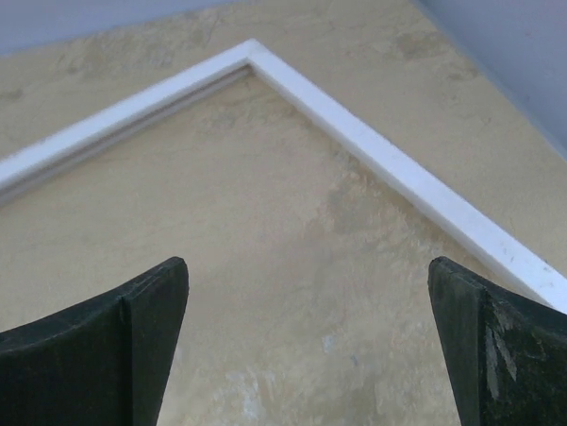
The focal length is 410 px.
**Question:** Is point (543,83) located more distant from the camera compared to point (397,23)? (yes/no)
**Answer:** No

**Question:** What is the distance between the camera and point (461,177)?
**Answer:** Approximately 29.2 cm

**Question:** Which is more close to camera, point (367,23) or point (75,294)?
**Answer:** Point (75,294)

